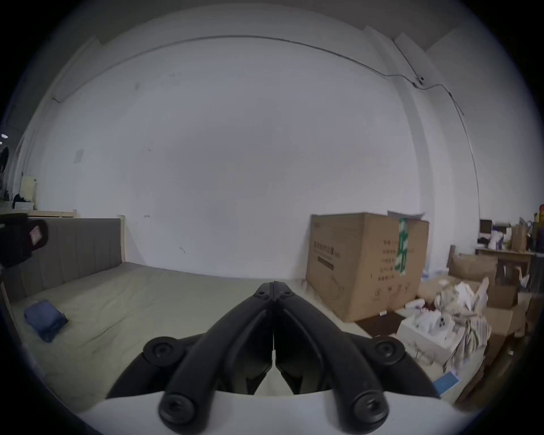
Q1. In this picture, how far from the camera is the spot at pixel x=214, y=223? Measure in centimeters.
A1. The camera is 106.4cm from the spot at pixel x=214, y=223.

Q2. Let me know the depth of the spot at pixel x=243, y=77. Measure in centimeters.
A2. Depth: 108.5cm.

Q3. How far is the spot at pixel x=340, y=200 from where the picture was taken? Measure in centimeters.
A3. 122.3cm from the camera.

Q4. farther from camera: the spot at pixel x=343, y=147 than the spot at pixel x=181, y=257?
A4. yes

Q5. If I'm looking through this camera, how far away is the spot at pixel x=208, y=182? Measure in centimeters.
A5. The spot at pixel x=208, y=182 sits about 105.5cm away.

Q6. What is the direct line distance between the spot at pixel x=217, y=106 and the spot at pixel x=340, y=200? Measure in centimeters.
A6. The distance is about 125.8cm.

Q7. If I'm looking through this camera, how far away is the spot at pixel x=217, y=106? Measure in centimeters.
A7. Somewhere near 105.4cm.

